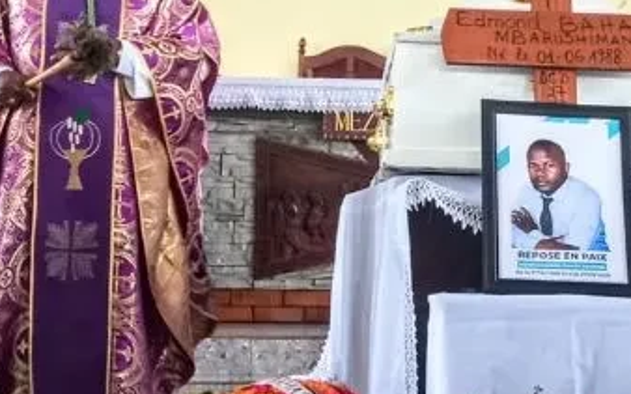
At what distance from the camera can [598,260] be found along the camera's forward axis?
397 centimetres

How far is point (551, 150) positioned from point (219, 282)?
392 cm

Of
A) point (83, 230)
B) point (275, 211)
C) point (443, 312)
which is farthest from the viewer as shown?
point (275, 211)

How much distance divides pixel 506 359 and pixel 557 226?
1.12ft

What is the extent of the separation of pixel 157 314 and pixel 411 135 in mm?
1119

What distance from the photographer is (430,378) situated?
154 inches

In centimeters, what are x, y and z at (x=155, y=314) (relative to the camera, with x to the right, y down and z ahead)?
(-44, 33, 486)

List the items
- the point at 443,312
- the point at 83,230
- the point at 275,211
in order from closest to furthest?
the point at 443,312, the point at 83,230, the point at 275,211

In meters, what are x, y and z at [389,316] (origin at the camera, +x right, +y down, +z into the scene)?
(0.17, 0.28, 4.08)

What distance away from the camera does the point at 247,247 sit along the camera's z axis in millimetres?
7794

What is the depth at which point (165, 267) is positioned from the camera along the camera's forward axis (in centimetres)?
481

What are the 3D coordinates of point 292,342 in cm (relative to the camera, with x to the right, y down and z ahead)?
(-8, 54, 645)

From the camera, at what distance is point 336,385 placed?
162 inches

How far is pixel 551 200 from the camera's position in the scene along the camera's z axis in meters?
3.98

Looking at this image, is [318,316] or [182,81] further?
[318,316]

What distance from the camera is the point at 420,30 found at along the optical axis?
4.14 metres

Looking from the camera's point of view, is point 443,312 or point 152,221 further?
point 152,221

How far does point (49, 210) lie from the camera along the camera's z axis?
15.7 ft

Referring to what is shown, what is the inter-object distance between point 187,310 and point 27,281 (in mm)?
441

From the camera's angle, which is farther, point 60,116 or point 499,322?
point 60,116

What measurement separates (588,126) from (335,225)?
12.5 ft

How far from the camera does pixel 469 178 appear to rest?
13.5 feet

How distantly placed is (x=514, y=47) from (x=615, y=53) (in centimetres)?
25
